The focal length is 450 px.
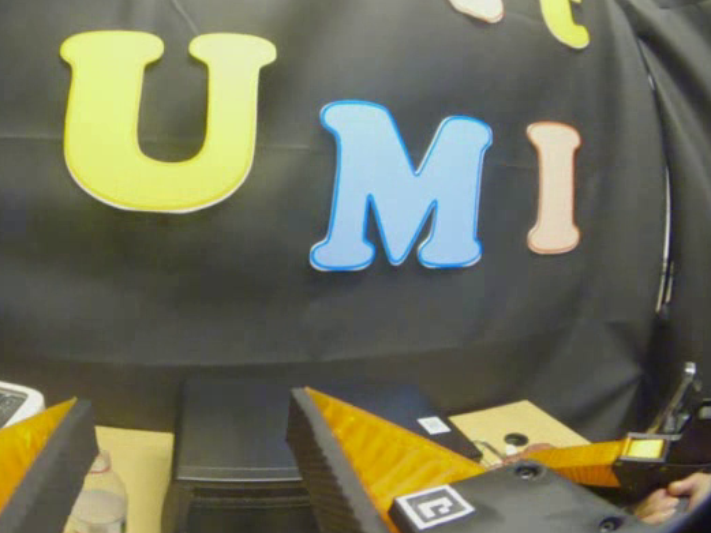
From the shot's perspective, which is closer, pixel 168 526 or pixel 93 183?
pixel 168 526

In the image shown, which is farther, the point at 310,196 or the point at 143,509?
the point at 310,196

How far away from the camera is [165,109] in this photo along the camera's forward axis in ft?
1.988

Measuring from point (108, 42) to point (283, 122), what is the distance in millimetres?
336

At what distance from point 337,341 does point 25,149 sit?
0.652 m

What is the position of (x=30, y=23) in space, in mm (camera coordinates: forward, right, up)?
(477, -516, 476)

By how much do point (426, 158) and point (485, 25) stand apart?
38.4 cm

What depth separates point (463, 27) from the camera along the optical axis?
77.0cm

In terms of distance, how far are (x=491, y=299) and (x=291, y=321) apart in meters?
0.435

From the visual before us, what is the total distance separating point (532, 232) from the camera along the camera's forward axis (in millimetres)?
912

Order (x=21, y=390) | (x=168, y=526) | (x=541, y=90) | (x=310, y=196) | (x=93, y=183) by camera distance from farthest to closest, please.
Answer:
1. (x=541, y=90)
2. (x=310, y=196)
3. (x=93, y=183)
4. (x=21, y=390)
5. (x=168, y=526)

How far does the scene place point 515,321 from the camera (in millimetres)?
941

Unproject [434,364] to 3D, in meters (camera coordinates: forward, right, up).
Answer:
(0.872, 0.174, -0.224)

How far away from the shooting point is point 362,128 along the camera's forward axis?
729 mm

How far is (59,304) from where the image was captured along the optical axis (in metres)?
0.579

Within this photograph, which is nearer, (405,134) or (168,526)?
(168,526)

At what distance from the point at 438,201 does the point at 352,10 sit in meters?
0.427

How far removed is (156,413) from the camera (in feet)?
2.255

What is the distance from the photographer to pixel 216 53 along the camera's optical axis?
0.609 meters

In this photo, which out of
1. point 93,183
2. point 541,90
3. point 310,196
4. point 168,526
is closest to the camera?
point 168,526

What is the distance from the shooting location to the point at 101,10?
530 mm

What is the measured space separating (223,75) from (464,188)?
1.646 ft

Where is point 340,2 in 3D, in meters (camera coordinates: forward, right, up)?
(0.672, 0.018, 0.535)
